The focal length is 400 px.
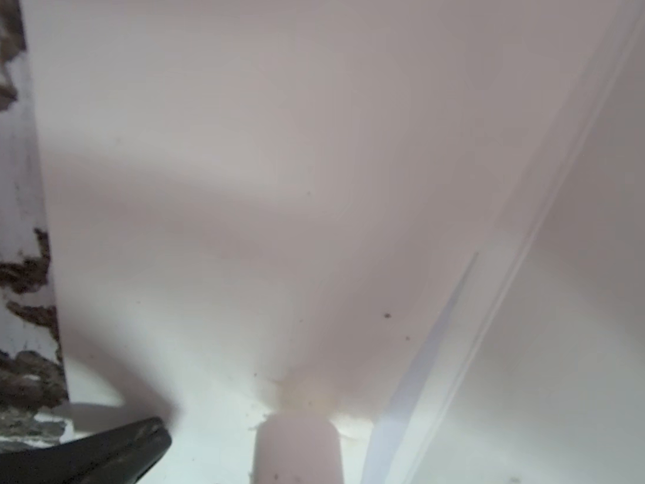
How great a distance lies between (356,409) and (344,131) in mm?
79

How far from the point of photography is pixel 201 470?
13.1 cm

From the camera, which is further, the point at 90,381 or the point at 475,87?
the point at 90,381

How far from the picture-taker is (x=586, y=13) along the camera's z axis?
0.252 feet

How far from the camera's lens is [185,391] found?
115mm

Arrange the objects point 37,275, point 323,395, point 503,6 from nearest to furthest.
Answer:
point 503,6 → point 37,275 → point 323,395

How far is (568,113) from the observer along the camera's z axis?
8.5 cm

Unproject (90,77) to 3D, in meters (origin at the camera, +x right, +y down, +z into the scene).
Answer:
(-0.047, -0.031, 0.077)

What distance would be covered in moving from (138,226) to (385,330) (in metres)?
0.068

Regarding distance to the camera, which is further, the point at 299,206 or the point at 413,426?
the point at 413,426

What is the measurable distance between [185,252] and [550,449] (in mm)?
127

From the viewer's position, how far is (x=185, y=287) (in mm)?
99

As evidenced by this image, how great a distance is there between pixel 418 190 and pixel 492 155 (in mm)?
16

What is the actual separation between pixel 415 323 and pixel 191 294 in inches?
2.35

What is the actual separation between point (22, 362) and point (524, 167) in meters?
0.143

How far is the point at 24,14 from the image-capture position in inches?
2.84

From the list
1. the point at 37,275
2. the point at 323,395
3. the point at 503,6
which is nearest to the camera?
the point at 503,6

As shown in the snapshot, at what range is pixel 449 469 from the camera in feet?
0.440

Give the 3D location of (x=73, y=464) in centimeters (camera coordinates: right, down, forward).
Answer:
(-6.1, 5.1, 9.1)

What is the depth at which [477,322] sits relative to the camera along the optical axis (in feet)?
0.352

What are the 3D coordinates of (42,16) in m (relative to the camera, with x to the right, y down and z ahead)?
(-0.053, -0.040, 0.072)

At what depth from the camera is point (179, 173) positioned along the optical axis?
86 millimetres

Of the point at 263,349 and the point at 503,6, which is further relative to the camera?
the point at 263,349
